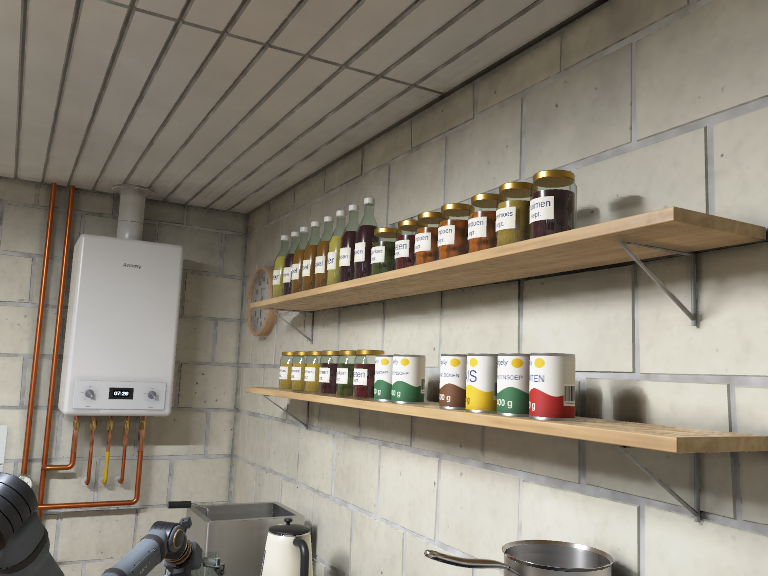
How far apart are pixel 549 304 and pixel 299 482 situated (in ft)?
4.580

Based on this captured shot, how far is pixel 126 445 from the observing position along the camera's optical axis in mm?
2857

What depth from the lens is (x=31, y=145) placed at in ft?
7.774

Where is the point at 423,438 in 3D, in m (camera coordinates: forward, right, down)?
(1.751, 0.101, 0.385)

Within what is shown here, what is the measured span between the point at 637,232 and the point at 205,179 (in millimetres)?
2063

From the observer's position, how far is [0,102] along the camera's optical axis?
1.983 metres

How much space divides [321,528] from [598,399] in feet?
4.224

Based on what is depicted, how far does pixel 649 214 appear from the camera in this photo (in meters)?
0.937

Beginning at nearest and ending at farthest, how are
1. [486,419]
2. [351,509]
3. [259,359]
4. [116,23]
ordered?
[486,419] < [116,23] < [351,509] < [259,359]

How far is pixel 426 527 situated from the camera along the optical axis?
1.698 metres

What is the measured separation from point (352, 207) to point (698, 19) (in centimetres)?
98.9

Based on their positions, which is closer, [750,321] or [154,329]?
[750,321]

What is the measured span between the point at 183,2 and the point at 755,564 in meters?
1.415

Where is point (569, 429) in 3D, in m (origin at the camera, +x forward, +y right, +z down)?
(1.030, 0.279, 0.213)

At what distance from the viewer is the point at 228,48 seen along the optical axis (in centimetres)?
158.9

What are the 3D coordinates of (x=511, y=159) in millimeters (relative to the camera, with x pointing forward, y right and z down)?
(1540, 287, -289)

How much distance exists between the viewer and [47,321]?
2.825m

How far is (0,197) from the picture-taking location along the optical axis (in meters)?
2.784

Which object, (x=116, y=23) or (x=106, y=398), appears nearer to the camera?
(x=116, y=23)

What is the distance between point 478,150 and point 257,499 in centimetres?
181.7

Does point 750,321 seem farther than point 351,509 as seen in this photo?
No

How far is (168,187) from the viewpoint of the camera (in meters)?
2.852

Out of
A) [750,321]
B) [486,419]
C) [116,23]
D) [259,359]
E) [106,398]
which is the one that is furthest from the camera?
[259,359]
